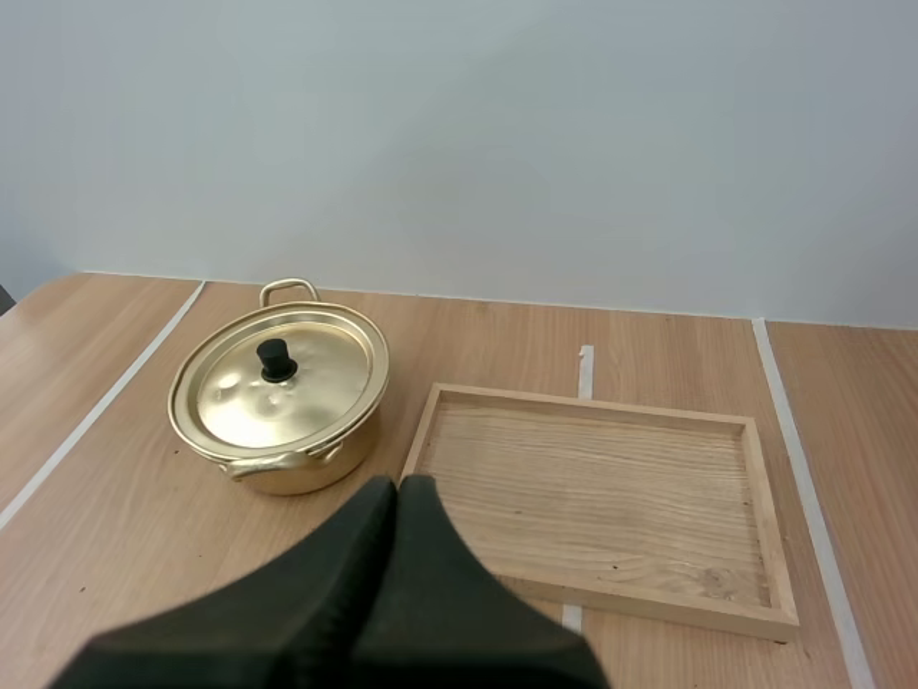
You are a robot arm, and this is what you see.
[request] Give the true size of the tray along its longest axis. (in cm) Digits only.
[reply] 26
